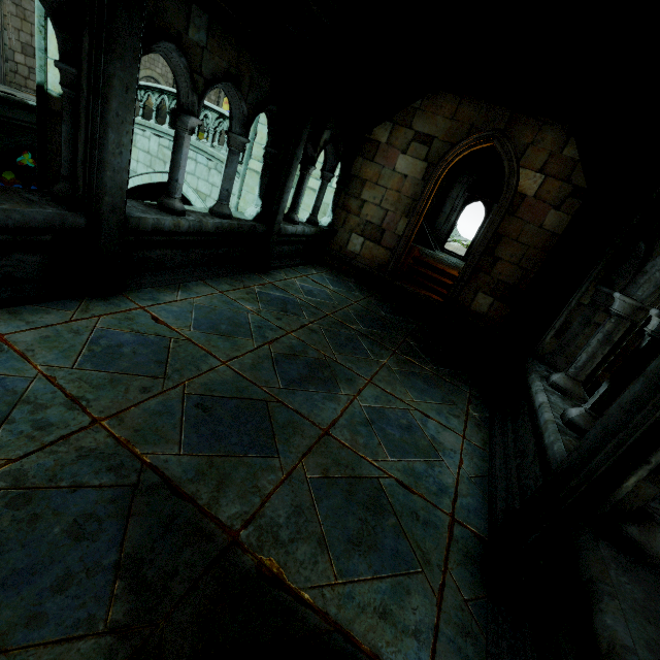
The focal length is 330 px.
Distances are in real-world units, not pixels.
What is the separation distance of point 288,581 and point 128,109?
4.30 m

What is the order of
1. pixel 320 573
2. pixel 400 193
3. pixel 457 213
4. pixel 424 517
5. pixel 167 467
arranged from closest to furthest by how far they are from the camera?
1. pixel 320 573
2. pixel 167 467
3. pixel 424 517
4. pixel 400 193
5. pixel 457 213

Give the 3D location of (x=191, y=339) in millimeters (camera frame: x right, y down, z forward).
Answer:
(-1630, 115, 3877)

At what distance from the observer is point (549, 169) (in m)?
6.99

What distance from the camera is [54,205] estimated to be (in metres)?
3.36

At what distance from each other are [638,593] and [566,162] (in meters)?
7.81

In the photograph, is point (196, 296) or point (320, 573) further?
point (196, 296)

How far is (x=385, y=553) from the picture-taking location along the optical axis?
7.98ft

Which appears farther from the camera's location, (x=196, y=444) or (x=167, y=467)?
(x=196, y=444)

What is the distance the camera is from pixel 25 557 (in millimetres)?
1704

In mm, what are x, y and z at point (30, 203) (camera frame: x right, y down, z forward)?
(-2894, -1220, 3188)

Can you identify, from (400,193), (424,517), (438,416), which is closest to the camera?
(424,517)

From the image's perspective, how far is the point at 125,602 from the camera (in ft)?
5.55

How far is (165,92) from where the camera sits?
11172 mm

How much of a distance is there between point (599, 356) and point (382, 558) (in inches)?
130

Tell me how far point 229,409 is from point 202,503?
0.96 metres

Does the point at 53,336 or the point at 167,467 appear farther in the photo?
the point at 53,336

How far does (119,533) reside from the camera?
1.94 meters

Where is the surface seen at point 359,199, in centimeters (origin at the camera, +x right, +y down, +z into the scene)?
(79, -350, 884)

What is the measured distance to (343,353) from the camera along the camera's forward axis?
196 inches

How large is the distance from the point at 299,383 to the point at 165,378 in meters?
1.43

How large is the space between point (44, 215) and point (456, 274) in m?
8.78

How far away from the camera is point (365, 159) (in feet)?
28.0
